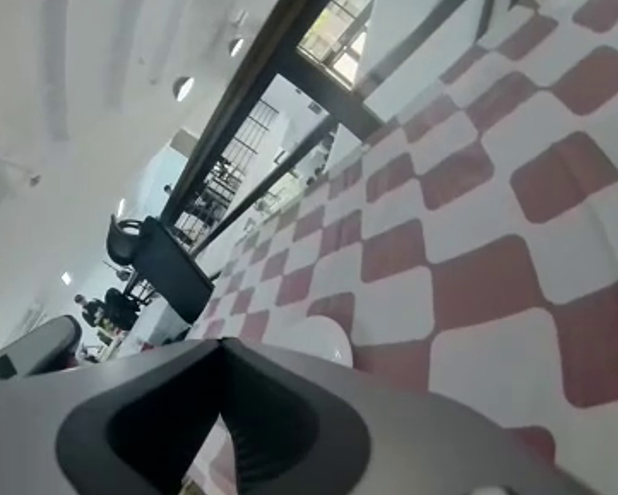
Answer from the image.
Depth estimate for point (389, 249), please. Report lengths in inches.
12.9 inches.

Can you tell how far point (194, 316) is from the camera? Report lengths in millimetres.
1152 millimetres.

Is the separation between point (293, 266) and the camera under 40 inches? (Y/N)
Y.

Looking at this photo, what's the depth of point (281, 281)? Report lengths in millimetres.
495 millimetres.

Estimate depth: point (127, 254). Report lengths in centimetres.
100.6 centimetres.

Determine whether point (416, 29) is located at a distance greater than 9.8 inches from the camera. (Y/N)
Y.

